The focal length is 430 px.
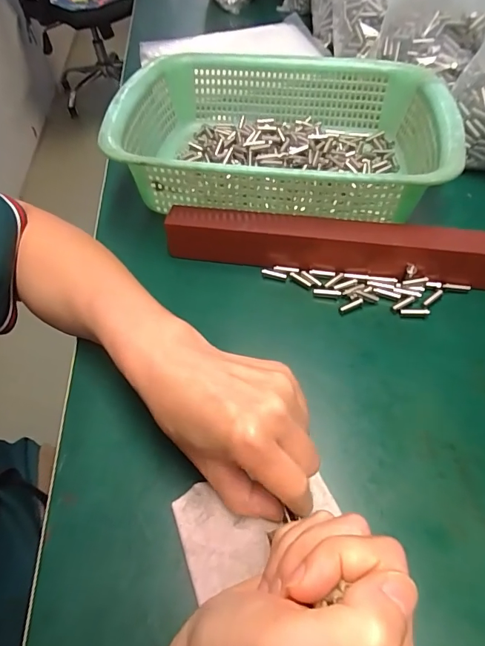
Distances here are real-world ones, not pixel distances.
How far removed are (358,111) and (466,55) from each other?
118 millimetres

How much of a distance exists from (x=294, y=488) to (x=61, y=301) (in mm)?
194

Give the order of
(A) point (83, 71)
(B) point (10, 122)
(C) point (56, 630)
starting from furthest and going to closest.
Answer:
(A) point (83, 71) > (B) point (10, 122) > (C) point (56, 630)

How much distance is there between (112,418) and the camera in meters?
0.283

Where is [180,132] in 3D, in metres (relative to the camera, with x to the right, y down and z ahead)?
(-0.071, -0.218, 0.490)

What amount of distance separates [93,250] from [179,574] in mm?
224

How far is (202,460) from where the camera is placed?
22.7 centimetres

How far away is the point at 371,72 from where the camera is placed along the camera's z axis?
44.4cm

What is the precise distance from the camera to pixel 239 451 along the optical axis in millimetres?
197

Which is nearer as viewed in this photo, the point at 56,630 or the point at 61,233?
the point at 56,630

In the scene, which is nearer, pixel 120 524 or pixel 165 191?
pixel 120 524

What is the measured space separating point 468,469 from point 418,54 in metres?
0.464

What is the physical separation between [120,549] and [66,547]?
0.031 metres

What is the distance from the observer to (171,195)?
1.210 feet

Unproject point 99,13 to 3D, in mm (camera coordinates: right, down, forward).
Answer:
(-592, -1278, 1770)

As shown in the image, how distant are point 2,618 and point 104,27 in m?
2.234

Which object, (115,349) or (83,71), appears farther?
(83,71)

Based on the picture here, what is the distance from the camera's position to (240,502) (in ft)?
0.760

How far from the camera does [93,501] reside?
9.92 inches

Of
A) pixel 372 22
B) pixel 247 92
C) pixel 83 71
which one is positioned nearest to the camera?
pixel 247 92

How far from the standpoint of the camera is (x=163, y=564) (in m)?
0.229

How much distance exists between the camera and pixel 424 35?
440mm

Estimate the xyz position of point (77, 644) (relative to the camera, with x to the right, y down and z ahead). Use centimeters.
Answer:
(-8.1, 15.8, 21.1)
